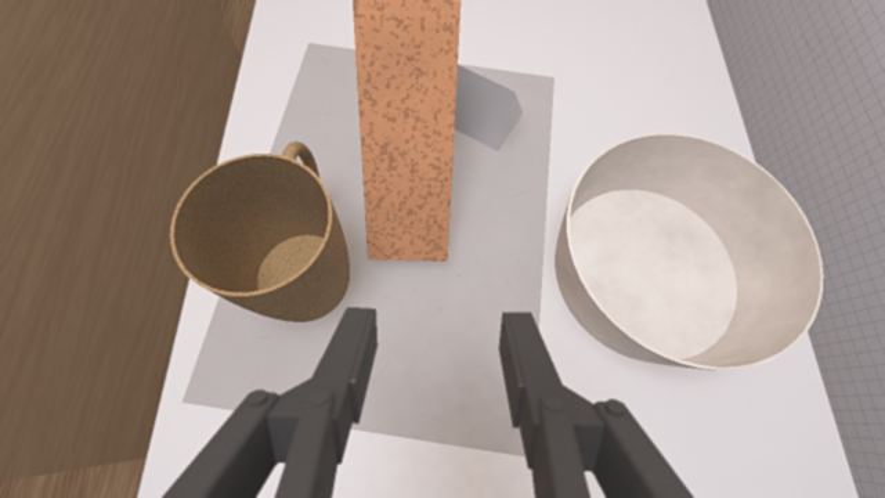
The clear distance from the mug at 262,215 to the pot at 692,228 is 0.163 metres.
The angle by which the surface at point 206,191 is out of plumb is 0°.
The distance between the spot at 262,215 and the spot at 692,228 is 0.384 metres.
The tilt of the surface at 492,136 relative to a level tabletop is 89°.
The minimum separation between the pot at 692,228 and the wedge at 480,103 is 0.085 metres.
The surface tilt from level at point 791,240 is 82°.
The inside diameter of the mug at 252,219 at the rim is 0.092 metres.
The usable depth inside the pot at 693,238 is 0.072 metres.
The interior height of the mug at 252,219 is 0.113 metres.
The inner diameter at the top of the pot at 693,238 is 0.186 metres.
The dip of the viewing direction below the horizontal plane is 69°.
